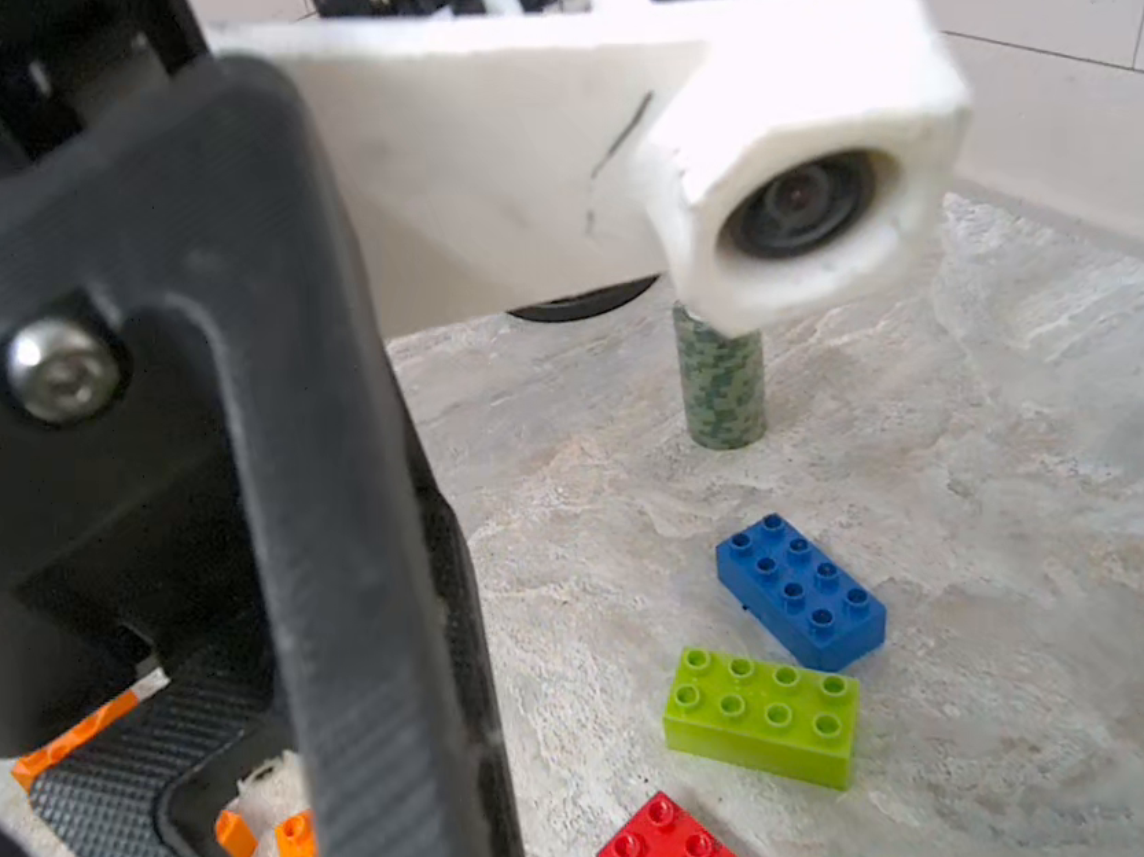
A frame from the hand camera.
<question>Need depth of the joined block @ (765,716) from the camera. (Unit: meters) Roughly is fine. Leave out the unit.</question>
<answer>0.33</answer>
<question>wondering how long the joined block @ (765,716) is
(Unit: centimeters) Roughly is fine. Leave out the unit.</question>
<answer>7</answer>
